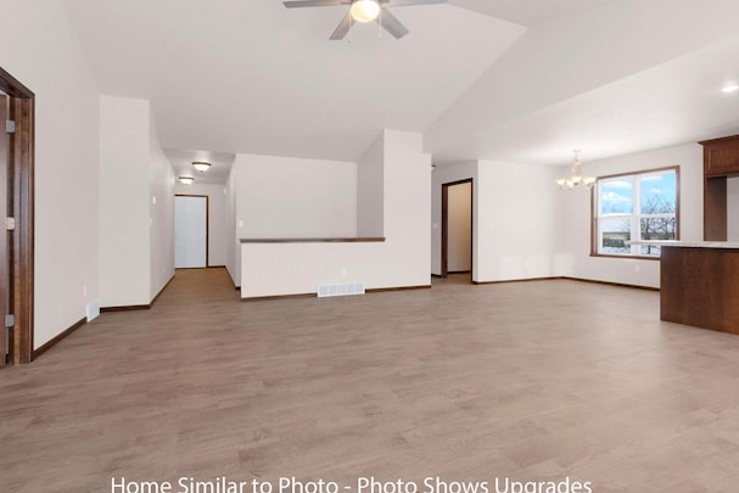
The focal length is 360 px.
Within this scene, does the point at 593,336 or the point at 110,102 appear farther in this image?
the point at 110,102

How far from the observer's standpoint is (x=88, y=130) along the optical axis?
4.24m

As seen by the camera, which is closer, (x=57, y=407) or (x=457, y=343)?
(x=57, y=407)

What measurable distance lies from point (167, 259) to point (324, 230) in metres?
3.25

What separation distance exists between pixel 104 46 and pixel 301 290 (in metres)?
3.89

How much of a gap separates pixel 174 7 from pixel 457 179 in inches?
233

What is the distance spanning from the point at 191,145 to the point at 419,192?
406 centimetres

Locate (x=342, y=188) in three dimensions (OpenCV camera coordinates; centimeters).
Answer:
(-56, -122, 757)

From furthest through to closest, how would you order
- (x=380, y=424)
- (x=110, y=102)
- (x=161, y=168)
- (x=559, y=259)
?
(x=559, y=259)
(x=161, y=168)
(x=110, y=102)
(x=380, y=424)

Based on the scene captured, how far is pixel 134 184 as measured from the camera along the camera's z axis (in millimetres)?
4839

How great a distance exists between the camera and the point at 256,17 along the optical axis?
12.8ft

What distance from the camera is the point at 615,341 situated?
340cm

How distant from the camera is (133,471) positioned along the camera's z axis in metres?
1.56

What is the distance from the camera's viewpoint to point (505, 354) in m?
3.03

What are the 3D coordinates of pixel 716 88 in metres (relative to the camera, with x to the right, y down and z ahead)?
(3.61, -1.65, 3.75)

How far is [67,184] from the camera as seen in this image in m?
3.61

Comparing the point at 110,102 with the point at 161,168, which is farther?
the point at 161,168

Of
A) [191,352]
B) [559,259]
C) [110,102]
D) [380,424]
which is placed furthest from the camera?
[559,259]

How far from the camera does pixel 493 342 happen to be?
3.37 metres

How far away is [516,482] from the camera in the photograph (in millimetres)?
1490

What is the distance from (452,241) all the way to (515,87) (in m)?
5.01

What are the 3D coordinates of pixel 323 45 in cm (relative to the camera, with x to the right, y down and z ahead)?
(-56, -242, 434)

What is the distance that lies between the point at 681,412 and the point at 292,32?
4752 millimetres
